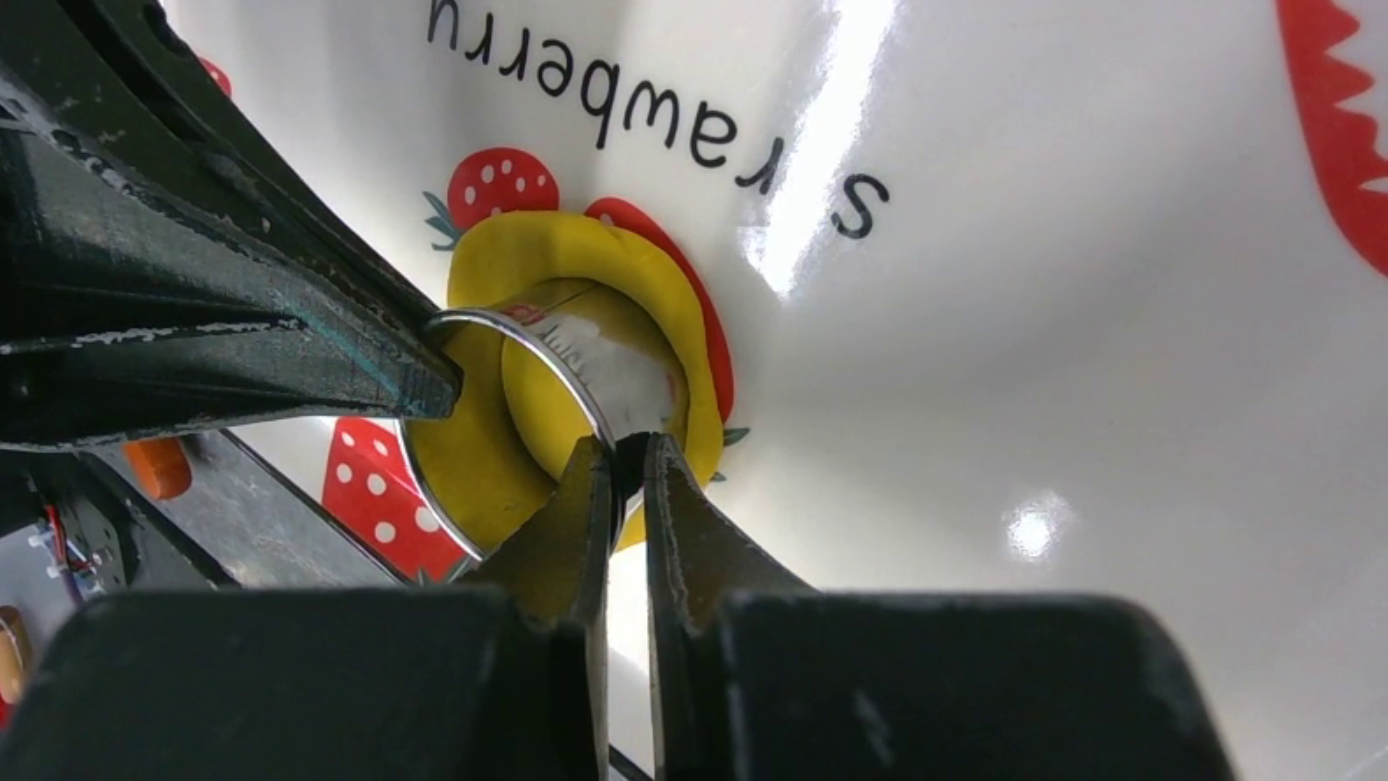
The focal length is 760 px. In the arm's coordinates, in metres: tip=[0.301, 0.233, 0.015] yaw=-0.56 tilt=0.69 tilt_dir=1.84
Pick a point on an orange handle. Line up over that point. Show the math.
Orange handle: pixel (155, 457)
Going straight down, the gripper lands at: (681, 410)
Error right in the image: about -0.238 m
Error up in the image: about -0.085 m
Image right, in the arm's axes = (cos(yaw), sin(yaw)) = (cos(-0.56), sin(-0.56)) = (0.847, -0.531)
Image up, in the arm's axes = (-sin(yaw), cos(yaw)) = (0.531, 0.847)
Move = error right * image right + error up * image up = -0.238 * (0.847, -0.531) + (-0.085) * (0.531, 0.847) = (-0.247, 0.054) m
Target = tip + move = (0.301, 0.233) + (-0.247, 0.054) = (0.054, 0.287) m
Length of the move = sqrt((-0.247)^2 + 0.054^2) = 0.253 m
Lined up to begin with (within 0.02 m)? 0.253 >= 0.02, so no
